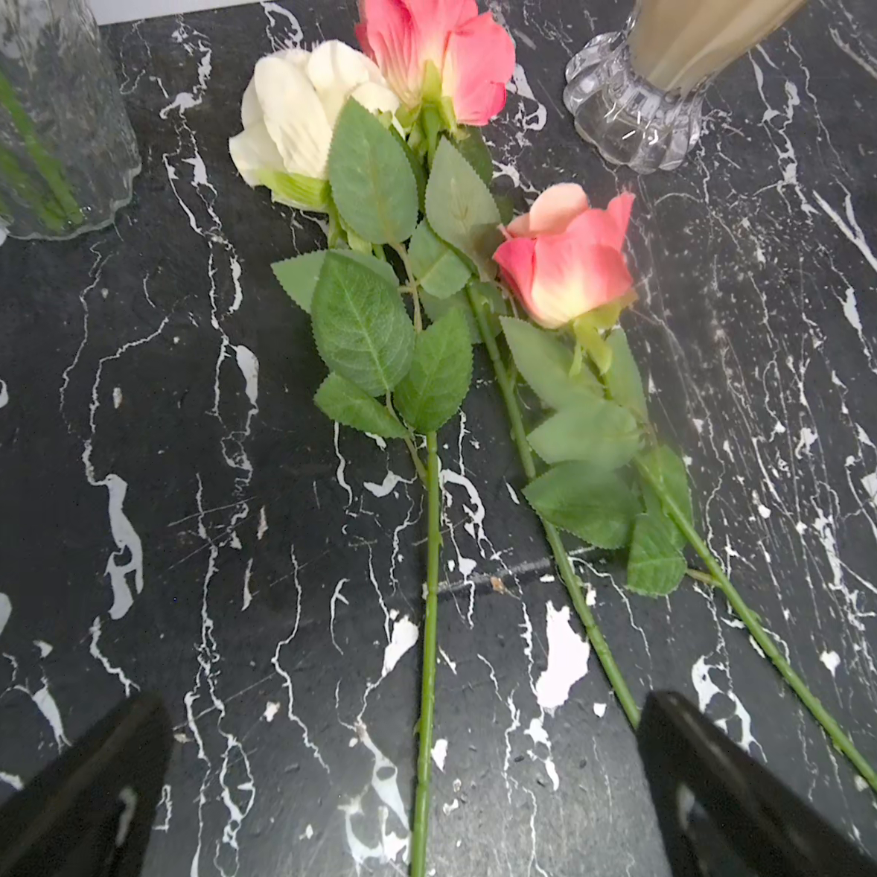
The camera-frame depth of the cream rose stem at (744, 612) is 9 inches.
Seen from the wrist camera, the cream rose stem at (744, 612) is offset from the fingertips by 6 inches right.
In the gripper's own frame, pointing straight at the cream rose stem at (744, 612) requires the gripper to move down.
